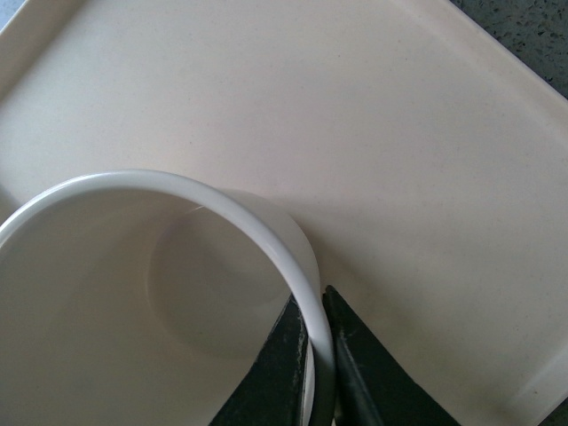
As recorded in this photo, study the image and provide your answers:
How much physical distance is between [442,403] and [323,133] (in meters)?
0.138

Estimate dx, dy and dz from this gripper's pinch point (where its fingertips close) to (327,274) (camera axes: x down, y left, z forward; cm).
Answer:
(0.5, -1.3, 6.7)

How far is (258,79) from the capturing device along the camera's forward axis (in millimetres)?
171

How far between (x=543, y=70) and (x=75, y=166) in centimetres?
23.0

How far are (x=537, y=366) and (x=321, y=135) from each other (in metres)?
0.144

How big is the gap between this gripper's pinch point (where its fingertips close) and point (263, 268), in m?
0.071

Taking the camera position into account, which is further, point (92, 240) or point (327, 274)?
point (327, 274)

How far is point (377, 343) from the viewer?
0.075 metres

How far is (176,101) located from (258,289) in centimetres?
10.1

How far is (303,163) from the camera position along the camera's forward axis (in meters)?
0.169

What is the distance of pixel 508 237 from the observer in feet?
0.528

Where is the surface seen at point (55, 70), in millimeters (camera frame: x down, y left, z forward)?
(-75, 118, 180)

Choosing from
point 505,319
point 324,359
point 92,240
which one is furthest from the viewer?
point 505,319

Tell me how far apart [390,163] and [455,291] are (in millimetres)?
66

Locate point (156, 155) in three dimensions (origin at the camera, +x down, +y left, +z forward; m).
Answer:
(-0.030, 0.063, 0.174)

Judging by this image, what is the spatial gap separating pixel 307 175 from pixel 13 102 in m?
0.157

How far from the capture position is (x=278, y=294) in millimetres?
168

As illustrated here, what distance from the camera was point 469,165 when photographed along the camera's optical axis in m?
0.163

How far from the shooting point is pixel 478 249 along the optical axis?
16.2 cm

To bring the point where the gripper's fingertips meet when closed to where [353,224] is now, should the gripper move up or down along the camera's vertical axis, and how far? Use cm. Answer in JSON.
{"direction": "up", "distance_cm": 1.9}

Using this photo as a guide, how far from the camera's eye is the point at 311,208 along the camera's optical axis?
168 millimetres

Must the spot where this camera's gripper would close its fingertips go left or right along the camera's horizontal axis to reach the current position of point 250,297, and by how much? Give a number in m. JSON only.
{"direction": "left", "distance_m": 0.024}

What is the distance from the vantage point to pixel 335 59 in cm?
16.9

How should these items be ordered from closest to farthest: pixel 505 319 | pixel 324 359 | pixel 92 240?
pixel 324 359
pixel 92 240
pixel 505 319

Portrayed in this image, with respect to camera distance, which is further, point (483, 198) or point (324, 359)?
point (483, 198)

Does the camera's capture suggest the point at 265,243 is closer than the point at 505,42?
Yes

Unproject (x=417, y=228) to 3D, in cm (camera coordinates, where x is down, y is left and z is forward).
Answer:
(0.5, -6.2, 16.4)
